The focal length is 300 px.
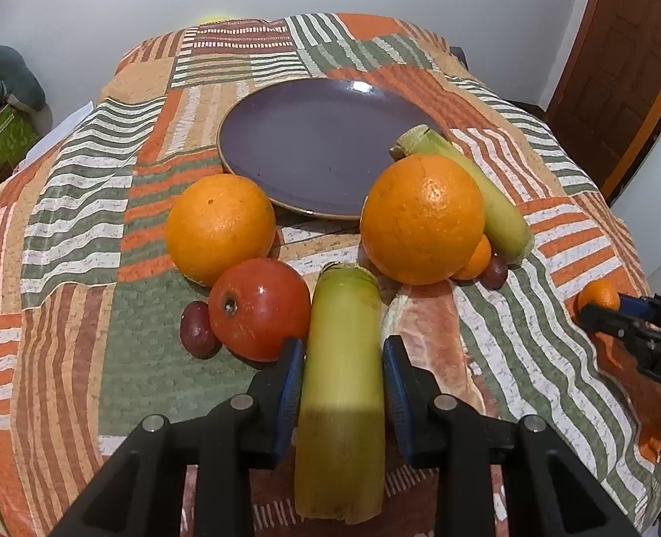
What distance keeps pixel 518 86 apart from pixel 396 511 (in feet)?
7.41

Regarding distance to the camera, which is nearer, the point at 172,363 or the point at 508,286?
the point at 172,363

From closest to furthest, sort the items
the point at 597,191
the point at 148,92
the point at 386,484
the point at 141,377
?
the point at 386,484 → the point at 141,377 → the point at 597,191 → the point at 148,92

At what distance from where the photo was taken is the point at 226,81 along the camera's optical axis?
13.39 inches

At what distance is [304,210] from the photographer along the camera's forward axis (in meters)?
0.18

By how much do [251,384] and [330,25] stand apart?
2.007 ft

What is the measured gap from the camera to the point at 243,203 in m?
0.15

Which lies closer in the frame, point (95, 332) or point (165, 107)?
point (95, 332)

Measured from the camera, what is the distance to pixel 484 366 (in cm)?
13.7

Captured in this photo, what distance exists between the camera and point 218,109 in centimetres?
29.3

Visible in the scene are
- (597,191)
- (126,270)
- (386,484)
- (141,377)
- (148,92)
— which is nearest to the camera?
(386,484)

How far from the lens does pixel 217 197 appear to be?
0.475ft

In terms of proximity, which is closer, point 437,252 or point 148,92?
point 437,252

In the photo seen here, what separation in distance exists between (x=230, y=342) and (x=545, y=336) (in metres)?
0.18

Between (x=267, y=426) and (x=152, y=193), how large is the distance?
0.20 meters

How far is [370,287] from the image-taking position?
0.432ft

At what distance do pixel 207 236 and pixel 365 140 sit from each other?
168 millimetres

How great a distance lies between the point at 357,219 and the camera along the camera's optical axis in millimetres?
181

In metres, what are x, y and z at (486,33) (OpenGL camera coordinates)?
(0.835, 1.302, -1.108)

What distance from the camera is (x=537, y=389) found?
0.13 metres

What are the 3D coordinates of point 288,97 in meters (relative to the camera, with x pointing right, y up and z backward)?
(-0.042, 0.165, -0.257)

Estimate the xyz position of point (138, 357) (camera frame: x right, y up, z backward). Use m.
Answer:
(-0.103, -0.047, -0.133)

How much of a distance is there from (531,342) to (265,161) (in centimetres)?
22.2
